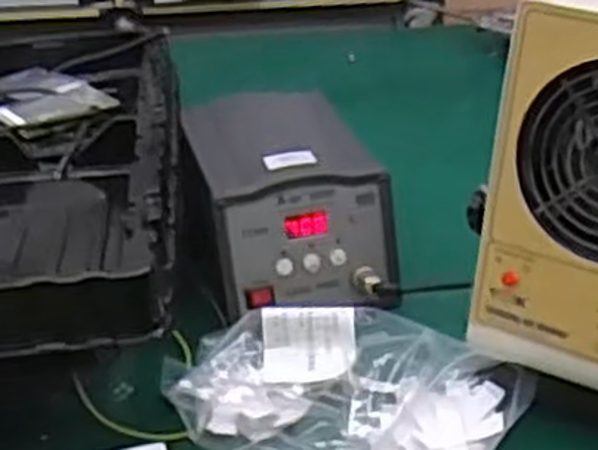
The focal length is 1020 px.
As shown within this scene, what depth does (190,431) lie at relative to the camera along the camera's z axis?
0.613 metres

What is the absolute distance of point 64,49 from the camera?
0.910 meters

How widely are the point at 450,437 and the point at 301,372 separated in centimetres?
10.7

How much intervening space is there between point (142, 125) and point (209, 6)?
218.7 cm

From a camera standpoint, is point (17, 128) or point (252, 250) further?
point (17, 128)

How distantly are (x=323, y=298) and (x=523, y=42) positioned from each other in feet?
0.825

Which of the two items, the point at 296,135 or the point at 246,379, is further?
the point at 296,135

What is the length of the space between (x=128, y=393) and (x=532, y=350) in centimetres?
26.0

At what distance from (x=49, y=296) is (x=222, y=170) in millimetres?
142

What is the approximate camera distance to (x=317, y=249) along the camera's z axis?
71.0 cm

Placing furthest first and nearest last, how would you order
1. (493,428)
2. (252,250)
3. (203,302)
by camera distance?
(203,302), (252,250), (493,428)

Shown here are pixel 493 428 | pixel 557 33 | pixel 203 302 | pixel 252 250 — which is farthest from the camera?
pixel 203 302

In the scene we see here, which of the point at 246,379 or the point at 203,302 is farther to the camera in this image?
the point at 203,302

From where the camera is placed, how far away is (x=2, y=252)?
0.621 meters

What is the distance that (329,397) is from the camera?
0.619 metres

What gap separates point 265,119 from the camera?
79.9 centimetres

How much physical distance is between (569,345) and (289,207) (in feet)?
0.719

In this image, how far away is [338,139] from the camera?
0.766 metres

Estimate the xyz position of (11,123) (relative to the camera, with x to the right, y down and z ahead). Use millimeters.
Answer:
(-215, -76, 784)

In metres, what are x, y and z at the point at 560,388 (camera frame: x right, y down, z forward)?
(0.157, 0.099, 0.601)

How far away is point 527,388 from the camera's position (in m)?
0.609

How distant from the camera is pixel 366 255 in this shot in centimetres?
71.8

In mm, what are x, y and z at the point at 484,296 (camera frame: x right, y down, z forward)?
(111, 43, 602)
